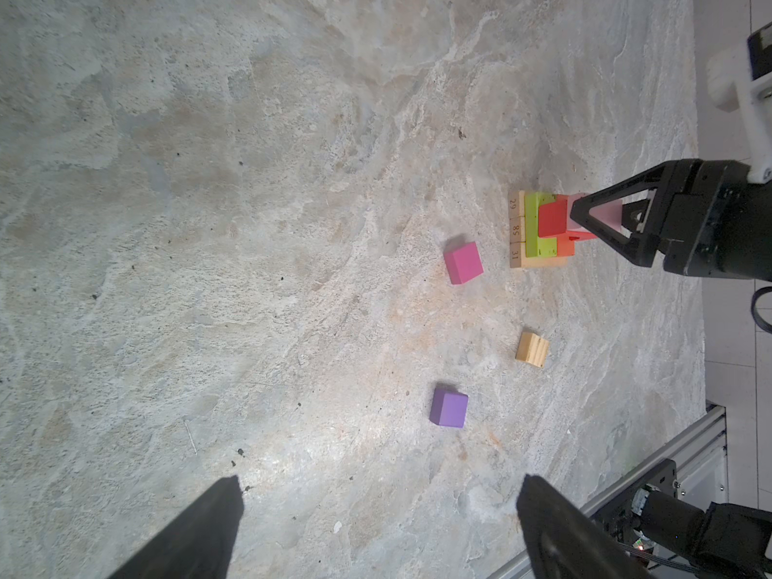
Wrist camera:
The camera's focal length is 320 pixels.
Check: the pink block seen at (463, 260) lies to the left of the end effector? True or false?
false
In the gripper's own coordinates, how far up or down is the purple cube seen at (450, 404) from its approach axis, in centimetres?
down: 12.3
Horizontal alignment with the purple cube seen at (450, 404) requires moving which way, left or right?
right
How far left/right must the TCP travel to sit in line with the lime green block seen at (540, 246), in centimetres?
right: 16.8
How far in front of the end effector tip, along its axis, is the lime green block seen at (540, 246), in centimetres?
25.8
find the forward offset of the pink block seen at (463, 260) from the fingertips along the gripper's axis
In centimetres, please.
22.7
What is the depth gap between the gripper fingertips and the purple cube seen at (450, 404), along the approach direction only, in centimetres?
17.0
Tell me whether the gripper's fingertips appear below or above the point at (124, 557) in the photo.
above
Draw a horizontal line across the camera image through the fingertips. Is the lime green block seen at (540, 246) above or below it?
above
